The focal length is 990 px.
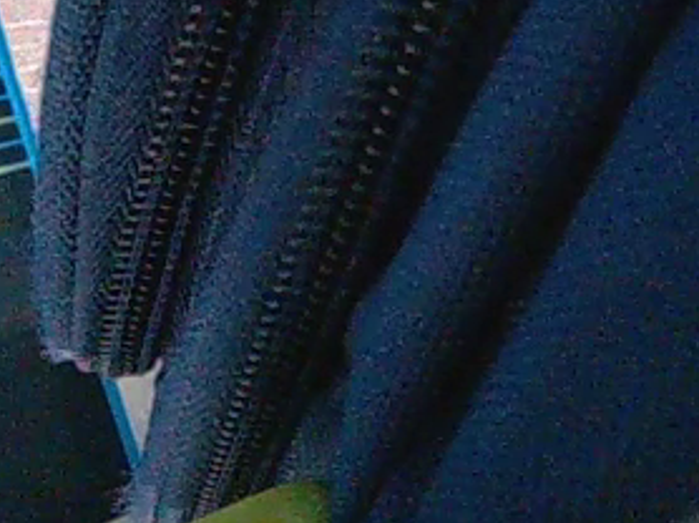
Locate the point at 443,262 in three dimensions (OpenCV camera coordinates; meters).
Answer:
(0.006, 0.000, 0.066)

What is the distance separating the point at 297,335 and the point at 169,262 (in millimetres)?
20

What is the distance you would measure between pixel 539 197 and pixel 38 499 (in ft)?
2.378

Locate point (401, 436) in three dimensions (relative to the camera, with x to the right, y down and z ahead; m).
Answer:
(0.004, 0.012, 0.069)

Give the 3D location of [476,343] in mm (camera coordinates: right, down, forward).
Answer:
(9, 5, 67)

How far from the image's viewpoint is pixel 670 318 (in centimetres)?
5.7

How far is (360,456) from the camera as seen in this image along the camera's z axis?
71 millimetres

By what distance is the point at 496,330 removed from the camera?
6.6 centimetres

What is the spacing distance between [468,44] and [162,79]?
3.2 centimetres

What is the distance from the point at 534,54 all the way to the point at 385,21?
13 mm

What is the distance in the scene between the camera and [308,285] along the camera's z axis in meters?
0.080

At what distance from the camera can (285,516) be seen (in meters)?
0.082

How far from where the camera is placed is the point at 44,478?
72.9cm

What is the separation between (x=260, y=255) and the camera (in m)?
0.080

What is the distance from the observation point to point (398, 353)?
0.223 ft

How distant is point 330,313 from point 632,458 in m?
0.030

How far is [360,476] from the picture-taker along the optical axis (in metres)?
0.071
